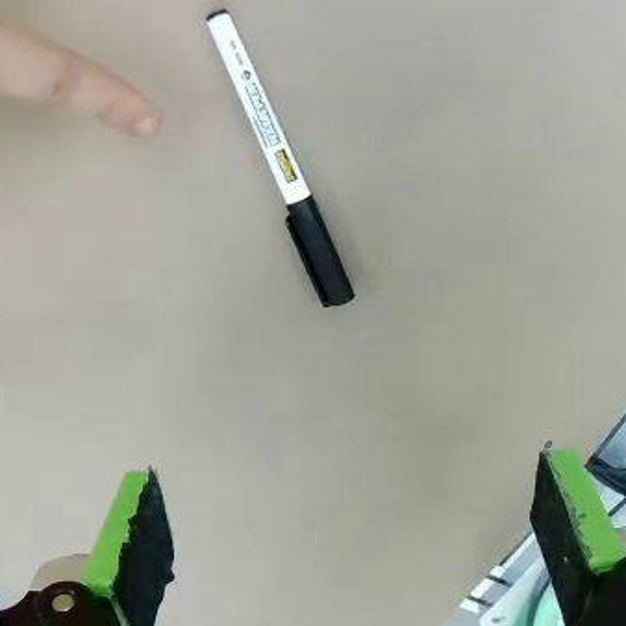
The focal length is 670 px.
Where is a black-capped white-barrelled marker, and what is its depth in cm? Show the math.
Pixel: (306, 228)
Edges: (214, 13), (340, 304)
Size in pixels = sqrt((340 - 214)**2 + (304 - 13)**2) = 317 px
Real size ~ 13.7 cm
Depth = focal length * real size / size in pixels = 670 * 13.7 / 317 = 29.0 cm
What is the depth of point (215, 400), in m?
0.328
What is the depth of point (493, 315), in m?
0.301
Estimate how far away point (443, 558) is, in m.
0.347
